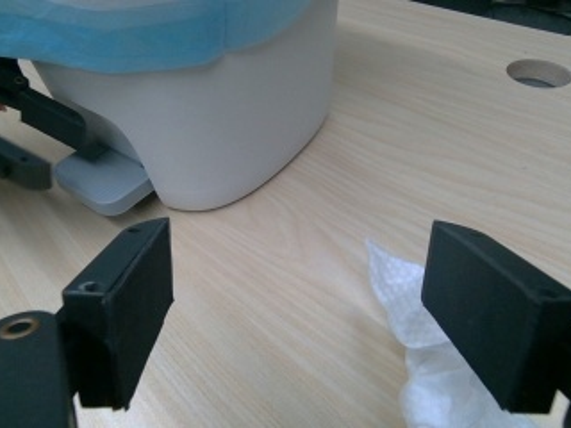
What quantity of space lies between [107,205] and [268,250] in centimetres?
9.9

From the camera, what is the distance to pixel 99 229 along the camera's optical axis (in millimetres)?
248

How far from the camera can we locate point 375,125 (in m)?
0.308

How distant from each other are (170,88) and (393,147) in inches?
6.78

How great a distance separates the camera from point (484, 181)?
0.860ft

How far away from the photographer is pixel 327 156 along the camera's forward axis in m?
0.286

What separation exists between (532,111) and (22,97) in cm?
35.8

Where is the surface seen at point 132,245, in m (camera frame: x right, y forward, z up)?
(-0.033, 0.081, -0.007)

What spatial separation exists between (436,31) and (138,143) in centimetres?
34.7

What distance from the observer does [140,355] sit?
0.077 meters

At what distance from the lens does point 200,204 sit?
0.800ft

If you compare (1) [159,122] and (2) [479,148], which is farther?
(2) [479,148]

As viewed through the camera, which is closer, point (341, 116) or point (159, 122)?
point (159, 122)

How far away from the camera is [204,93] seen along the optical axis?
0.191 m

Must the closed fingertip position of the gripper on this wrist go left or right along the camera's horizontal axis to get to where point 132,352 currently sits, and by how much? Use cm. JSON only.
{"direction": "left", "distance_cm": 3.1}

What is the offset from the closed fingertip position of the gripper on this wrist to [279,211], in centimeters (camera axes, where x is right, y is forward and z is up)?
(-0.6, 13.9, 0.8)

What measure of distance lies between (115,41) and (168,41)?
0.021m

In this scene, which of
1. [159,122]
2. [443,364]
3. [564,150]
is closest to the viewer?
[443,364]

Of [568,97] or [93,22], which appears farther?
[568,97]

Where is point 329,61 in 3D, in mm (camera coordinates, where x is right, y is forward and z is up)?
(30, 274, 107)

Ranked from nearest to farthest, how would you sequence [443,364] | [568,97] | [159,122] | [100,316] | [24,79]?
[100,316]
[443,364]
[159,122]
[24,79]
[568,97]

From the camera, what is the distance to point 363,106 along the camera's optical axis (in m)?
0.327

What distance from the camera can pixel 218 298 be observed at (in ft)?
0.691

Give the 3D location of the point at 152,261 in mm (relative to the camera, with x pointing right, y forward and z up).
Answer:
(-29, 84, -10)

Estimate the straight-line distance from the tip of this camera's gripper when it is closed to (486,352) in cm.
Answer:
5.5

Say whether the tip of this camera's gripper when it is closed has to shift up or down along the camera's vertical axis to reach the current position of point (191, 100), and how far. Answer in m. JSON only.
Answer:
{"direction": "up", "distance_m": 0.063}

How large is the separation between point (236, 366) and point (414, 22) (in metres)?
0.409
